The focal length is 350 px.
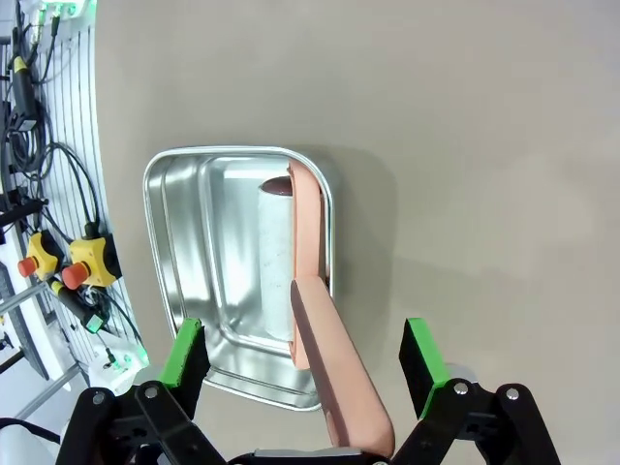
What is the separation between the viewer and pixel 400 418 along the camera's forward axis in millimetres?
278

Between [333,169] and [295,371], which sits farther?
[295,371]

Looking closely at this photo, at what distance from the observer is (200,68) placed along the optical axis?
22.8 cm

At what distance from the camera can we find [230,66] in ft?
0.72

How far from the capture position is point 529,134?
0.17 meters

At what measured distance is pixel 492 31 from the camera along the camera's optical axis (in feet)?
0.53

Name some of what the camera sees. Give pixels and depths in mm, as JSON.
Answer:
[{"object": "handle", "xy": [325, 358], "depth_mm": 127}, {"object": "pan", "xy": [183, 243], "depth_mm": 250}]

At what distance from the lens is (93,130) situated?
0.47 meters

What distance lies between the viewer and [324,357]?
127 millimetres

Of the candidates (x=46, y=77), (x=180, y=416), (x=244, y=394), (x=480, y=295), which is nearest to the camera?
(x=180, y=416)

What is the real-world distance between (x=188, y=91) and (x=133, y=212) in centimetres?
12.8

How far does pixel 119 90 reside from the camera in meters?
0.26

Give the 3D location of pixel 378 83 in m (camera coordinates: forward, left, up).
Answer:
(0.195, -0.040, 0.093)

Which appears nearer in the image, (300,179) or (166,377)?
(166,377)

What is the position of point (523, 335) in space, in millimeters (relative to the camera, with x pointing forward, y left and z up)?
(216, -154, -70)

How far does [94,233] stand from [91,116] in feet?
0.65

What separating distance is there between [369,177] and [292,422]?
26.0 centimetres

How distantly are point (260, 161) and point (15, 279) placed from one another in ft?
2.96
